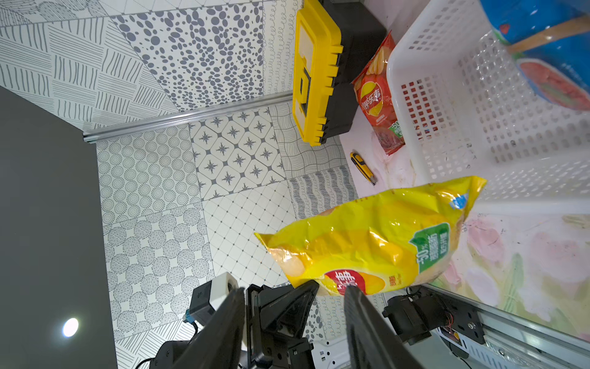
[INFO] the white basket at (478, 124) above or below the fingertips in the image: above
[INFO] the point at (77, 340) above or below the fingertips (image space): below
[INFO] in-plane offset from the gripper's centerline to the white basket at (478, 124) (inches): right: 12.0 / up: 0.5
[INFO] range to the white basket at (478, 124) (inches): 13.4
